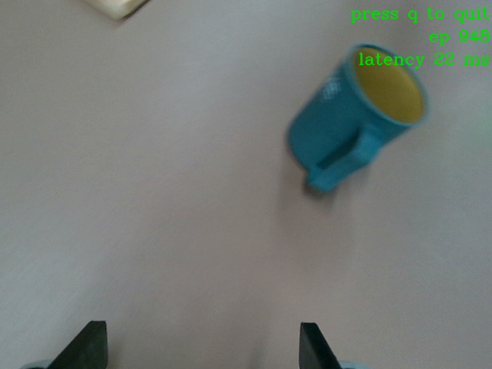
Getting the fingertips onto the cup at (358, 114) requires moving 109 mm to the right, 123 mm up and 89 mm forward.
